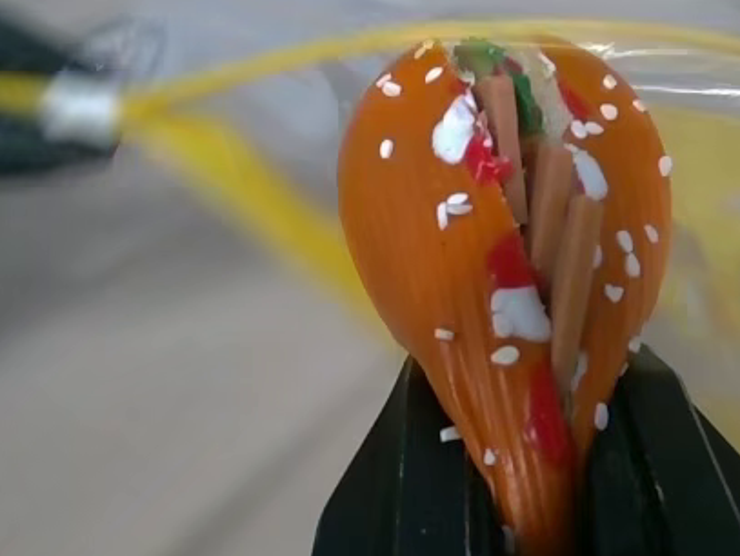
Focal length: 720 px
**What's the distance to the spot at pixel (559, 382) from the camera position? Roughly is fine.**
6 centimetres

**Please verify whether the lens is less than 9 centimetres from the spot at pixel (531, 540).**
Yes

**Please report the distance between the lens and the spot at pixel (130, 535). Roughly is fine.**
16 centimetres

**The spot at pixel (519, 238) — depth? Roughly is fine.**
7 centimetres

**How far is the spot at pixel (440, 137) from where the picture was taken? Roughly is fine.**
7 centimetres

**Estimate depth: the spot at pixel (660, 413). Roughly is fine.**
7 centimetres

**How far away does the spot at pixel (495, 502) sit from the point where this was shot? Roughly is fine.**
6 centimetres

